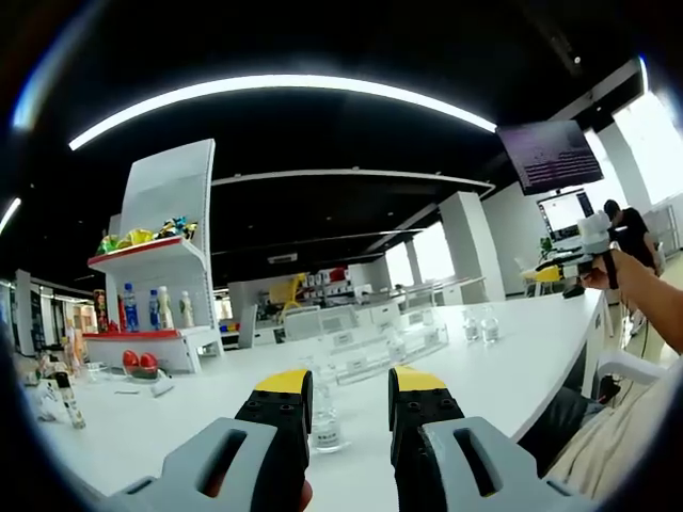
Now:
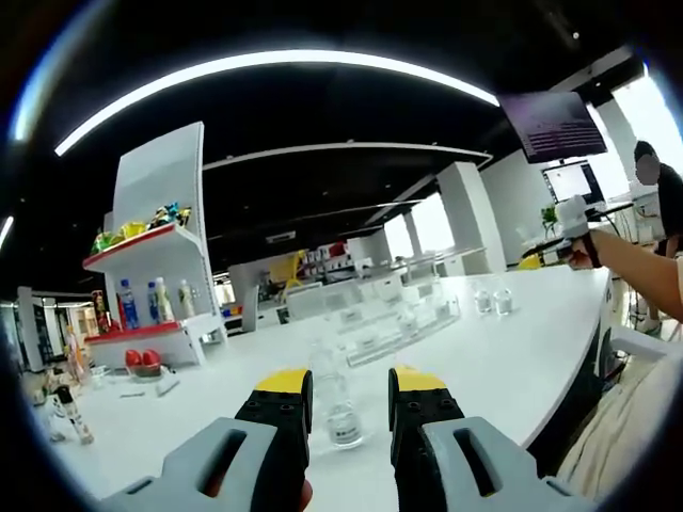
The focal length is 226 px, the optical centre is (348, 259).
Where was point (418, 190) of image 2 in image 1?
[421, 219]
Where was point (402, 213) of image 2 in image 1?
[404, 242]
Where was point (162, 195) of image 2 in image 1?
[170, 207]
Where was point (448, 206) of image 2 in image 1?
[449, 235]
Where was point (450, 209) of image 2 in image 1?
[451, 238]
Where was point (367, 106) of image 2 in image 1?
[374, 134]
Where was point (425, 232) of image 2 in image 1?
[425, 260]
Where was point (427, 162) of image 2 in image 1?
[430, 191]
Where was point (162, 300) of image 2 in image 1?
[164, 308]
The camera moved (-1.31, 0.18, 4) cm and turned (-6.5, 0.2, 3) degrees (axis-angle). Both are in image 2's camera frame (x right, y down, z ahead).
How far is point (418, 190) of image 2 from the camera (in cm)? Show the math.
Same point in image 1: (421, 219)
Lens distortion: small
With the camera's turn undone = (421, 219) rotated by (6.5, -0.2, -3) degrees = (419, 188)
Parallax in y = 188 − 190 = -2 px, too small to triangulate
Estimated depth ≈ 546.7 cm
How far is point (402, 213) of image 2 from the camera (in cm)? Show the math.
Same point in image 1: (404, 242)
Lens distortion: small
With the camera's turn undone = (404, 242) rotated by (6.5, -0.2, -3) degrees = (402, 213)
Parallax in x = 402 − 402 = 0 px, too small to triangulate
Estimated depth ≈ 593.4 cm
